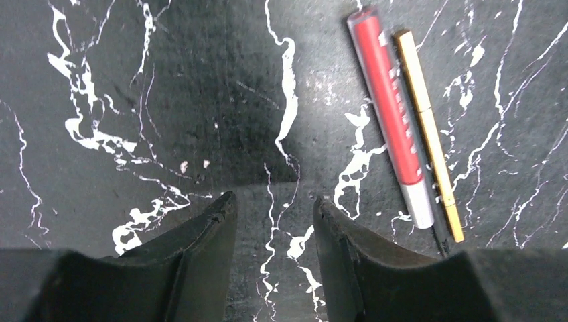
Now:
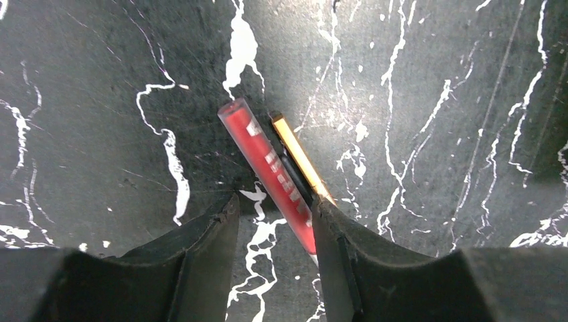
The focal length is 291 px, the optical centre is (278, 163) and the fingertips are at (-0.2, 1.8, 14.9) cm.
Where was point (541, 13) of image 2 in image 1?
out of view
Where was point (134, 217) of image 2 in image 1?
[238, 136]
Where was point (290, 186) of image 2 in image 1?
[404, 107]
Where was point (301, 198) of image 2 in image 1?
[410, 123]
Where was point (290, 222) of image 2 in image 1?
[392, 148]
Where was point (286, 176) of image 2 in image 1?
[402, 96]
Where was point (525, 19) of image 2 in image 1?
out of view
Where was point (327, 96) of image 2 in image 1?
[454, 11]
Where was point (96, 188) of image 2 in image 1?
[208, 101]
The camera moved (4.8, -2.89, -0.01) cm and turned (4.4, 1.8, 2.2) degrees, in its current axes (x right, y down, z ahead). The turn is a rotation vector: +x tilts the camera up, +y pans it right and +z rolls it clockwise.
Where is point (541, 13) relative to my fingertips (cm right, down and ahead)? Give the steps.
In image 1: out of view, so can't triangulate
Depth by eye ≈ 13.1 cm
Right of the camera ≈ 12.0 cm
Down from the camera ≈ -6.8 cm
From the fingertips = (right, down, depth) − fingertips = (12.0, -6.8, 13.1) − (-0.2, 1.8, 14.9) = (12.2, -8.6, -1.8) cm
Is that point where the fingertips would close? no
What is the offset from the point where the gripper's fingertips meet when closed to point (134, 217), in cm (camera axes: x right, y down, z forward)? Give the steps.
In image 1: (238, 136)
Lens distortion: small
With the camera's turn undone = (238, 136) rotated by (-4.4, -1.8, -2.2) degrees = (228, 160)
Shift in x = 228 − 134 = 94 px
Pixels from centre = 228 − 278 = -50 px
Depth = (focal length × move right − pixels from centre × move ahead) / shift = (291 × 4.8 − (-50) × (-0.01)) / 94 = (1396.8 − 0.5) / 94 = 1396.3 / 94 = 14.9 cm
Right of the camera = (x − centre x) × depth / focal length = (134 − 278) × 14.9 / 291 = -7.4 cm
Down from the camera = (y − centre y) × depth / focal length = (217 − 163) × 14.9 / 291 = 2.8 cm
From the fingertips = (right, down, depth) − fingertips = (-7.4, 2.8, 14.9) − (-0.2, 1.8, 14.9) = (-7.2, 1.0, 0.0) cm
Is that point where the fingertips would close? no
